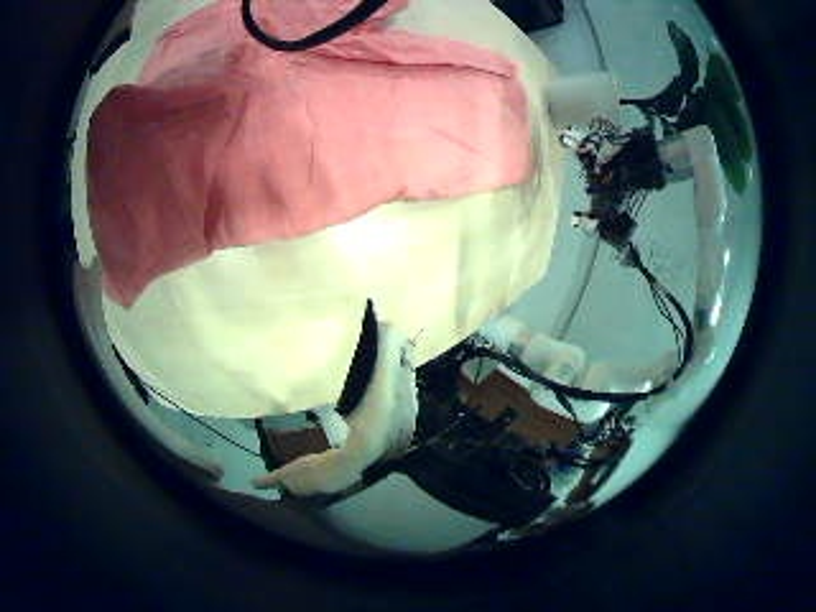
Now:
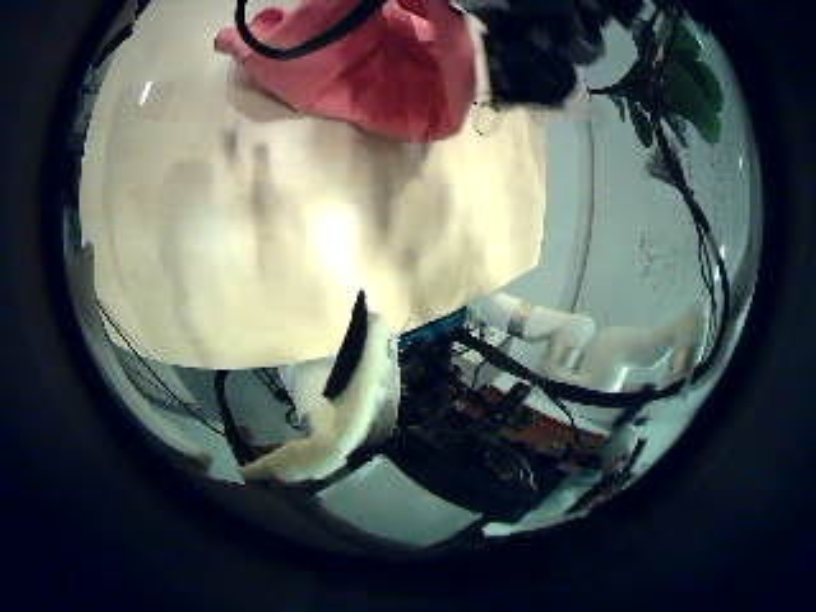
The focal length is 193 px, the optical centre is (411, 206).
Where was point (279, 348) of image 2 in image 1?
[307, 399]
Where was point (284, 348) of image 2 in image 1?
[311, 398]
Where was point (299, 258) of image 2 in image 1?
[311, 349]
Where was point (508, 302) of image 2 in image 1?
[511, 328]
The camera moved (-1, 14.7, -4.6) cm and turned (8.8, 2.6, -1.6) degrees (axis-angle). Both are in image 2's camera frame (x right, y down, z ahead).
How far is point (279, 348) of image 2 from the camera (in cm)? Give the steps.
Same point in image 1: (307, 399)
Lens distortion: too large to triangulate
Depth by eye ≈ 18.6 cm
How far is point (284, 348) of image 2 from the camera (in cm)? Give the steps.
Same point in image 1: (311, 398)
Lens distortion: too large to triangulate
Depth by eye ≈ 19.0 cm
